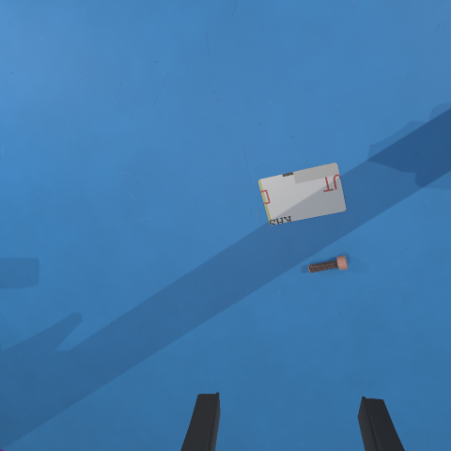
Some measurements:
Which side would I find the card on relative to my fingers, left or right? right
Which one is the hand closer to, the spot at pixel (207, 207) or the spot at pixel (112, 336)? That would be the spot at pixel (207, 207).
Left or right: which way must the jaws travel to line up with the bolt? Right, no doubt.
